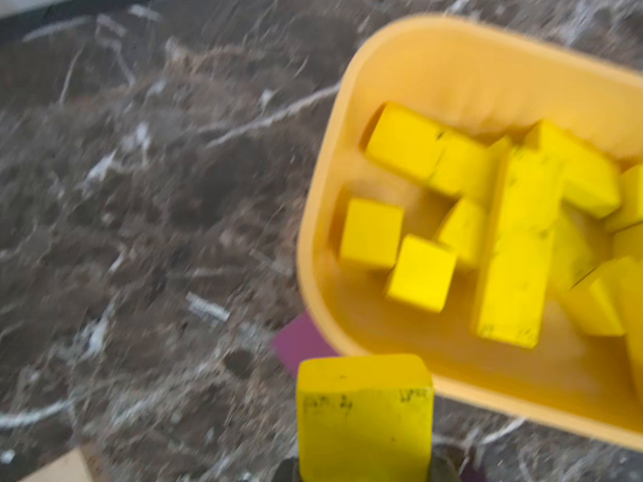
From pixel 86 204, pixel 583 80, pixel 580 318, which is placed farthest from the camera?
pixel 86 204

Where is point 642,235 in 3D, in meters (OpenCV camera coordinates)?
(0.183, -0.003, 0.199)

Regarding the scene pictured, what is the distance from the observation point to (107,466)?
206mm

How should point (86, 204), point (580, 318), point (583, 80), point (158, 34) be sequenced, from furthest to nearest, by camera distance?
point (158, 34) → point (86, 204) → point (580, 318) → point (583, 80)

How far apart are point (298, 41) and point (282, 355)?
0.19m

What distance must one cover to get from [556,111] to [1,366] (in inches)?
12.98

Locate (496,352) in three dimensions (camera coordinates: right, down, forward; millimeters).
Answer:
(102, 61, 210)

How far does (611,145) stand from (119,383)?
1.010 ft

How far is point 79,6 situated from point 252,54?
0.398 ft

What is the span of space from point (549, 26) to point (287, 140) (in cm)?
20.1

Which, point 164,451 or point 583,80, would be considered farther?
point 164,451

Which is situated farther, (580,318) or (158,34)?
(158,34)

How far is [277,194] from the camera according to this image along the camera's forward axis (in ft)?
0.78

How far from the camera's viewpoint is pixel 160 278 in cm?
22.8

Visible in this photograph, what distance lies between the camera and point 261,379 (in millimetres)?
214

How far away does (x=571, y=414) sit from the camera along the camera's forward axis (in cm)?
14.8

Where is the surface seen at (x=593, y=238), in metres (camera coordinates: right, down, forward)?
(0.171, -0.002, 0.222)

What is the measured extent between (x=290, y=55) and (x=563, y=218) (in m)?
0.20

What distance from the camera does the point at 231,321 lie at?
0.22 metres

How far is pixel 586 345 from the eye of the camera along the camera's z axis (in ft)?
0.69

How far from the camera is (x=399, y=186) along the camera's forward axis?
0.23 meters

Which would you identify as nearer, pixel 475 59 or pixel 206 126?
pixel 475 59

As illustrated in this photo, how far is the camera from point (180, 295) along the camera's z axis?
0.23m
